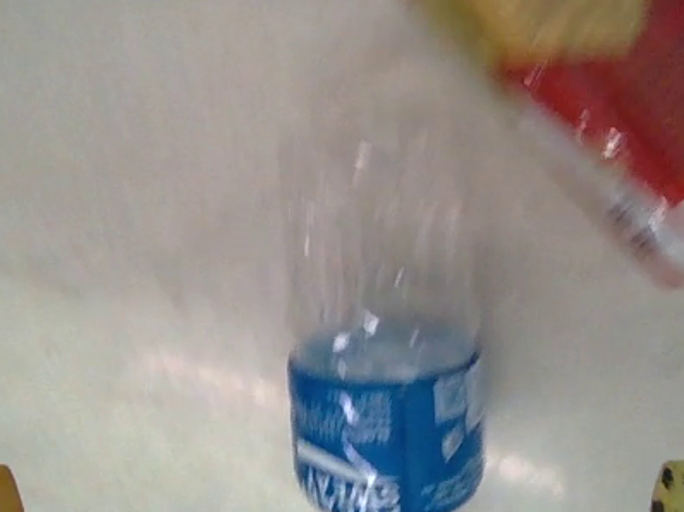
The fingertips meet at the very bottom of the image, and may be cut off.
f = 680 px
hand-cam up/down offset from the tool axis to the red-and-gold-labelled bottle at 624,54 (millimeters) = 43 up
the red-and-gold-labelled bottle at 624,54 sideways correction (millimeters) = 70 right
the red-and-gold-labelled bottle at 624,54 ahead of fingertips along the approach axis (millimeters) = 96
